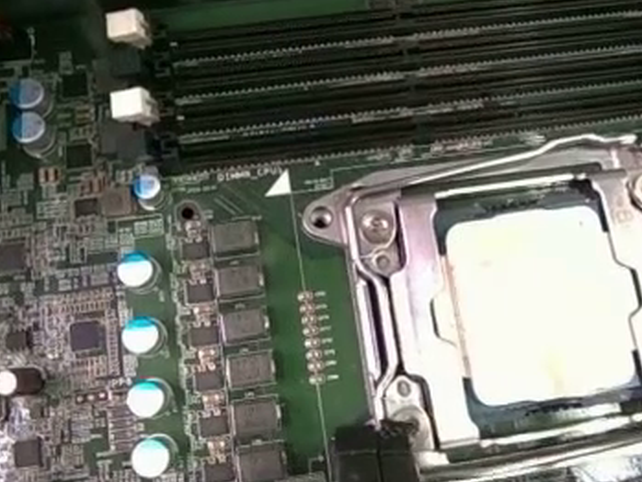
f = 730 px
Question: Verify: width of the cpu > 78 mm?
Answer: no

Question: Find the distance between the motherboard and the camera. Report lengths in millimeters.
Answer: approximately 172 mm

